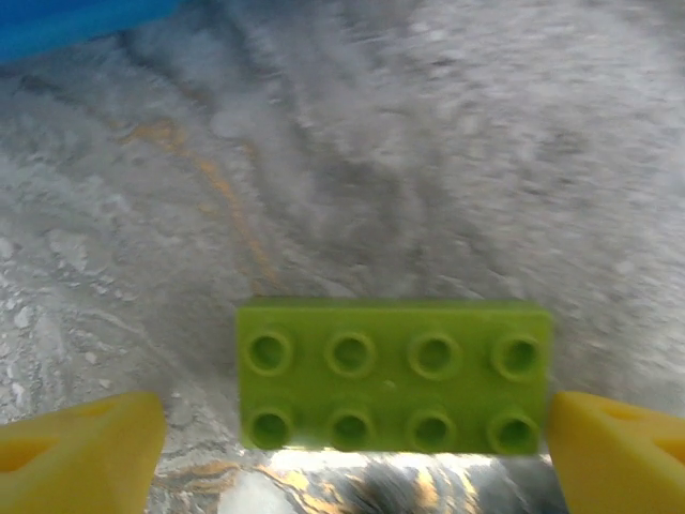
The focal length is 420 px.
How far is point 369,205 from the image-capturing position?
0.296 ft

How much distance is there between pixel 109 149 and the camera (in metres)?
0.091

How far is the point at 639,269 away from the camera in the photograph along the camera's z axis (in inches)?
3.52

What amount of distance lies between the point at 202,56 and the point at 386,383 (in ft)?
0.254

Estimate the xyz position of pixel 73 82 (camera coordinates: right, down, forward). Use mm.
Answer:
(-59, -38, 89)

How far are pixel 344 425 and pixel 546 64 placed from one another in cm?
8.4

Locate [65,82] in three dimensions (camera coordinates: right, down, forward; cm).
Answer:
(-6.1, -3.8, 9.0)

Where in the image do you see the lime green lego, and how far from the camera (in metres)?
(393,374), 0.083 metres

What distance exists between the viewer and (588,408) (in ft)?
0.257

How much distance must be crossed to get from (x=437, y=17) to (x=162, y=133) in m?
0.062

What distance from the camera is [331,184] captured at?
9.0 cm

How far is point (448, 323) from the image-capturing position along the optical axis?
0.082m

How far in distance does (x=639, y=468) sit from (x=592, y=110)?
66 millimetres

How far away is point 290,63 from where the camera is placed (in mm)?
87

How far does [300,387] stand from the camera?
0.278 feet
